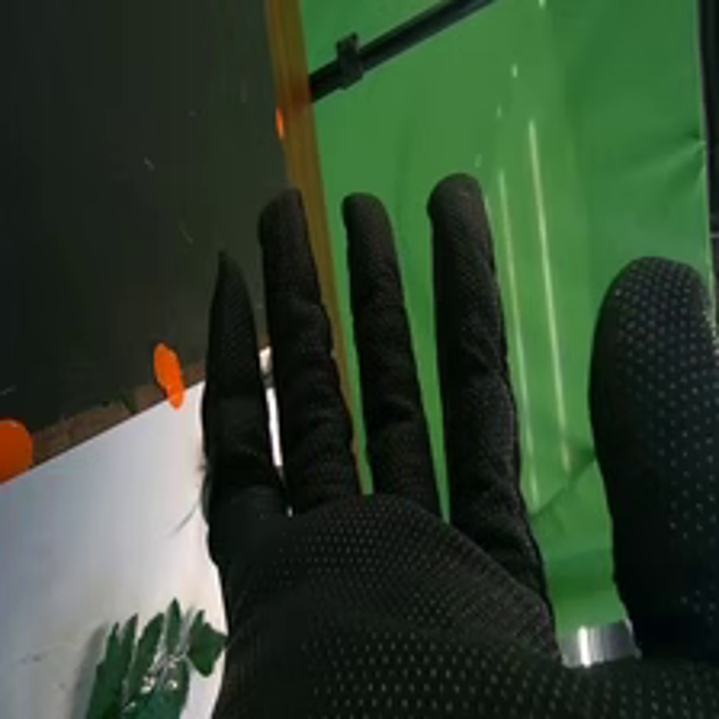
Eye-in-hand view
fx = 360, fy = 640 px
(1) Which is the far one, the green leafy sprig near <142, 666> or the spot at <213, 72>?
Solution: The spot at <213, 72>.
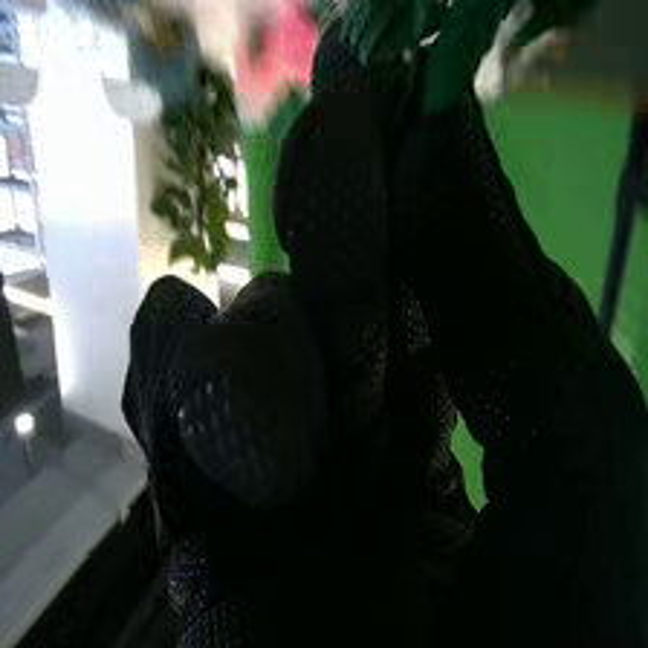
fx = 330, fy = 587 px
(2) Which is the far one, the spot at <70, 250> or the spot at <591, 229>?
Solution: The spot at <70, 250>.
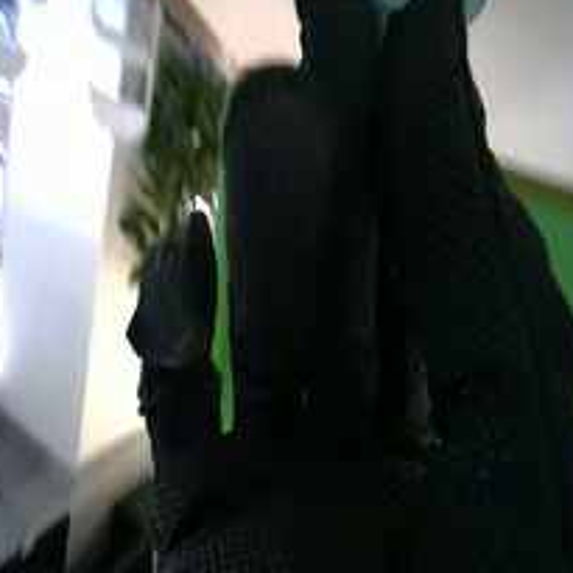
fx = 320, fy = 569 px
(3) Which is the far one, the spot at <124, 417> or the spot at <138, 79>?
Solution: The spot at <124, 417>.
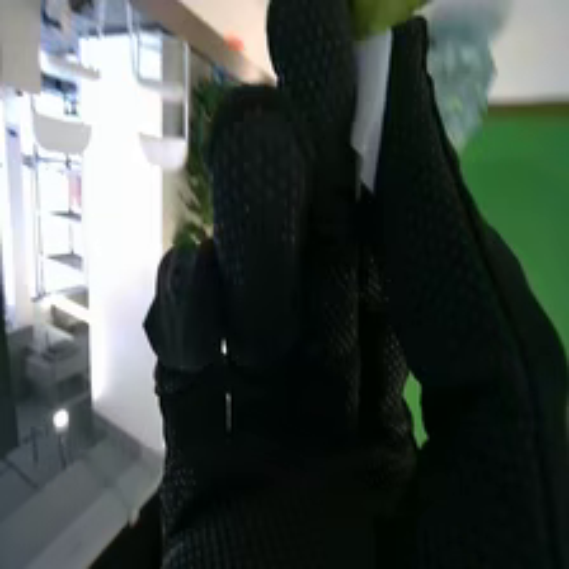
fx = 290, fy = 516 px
(4) Which is the far one, the spot at <148, 478> or the spot at <199, 143>?
Solution: The spot at <148, 478>.
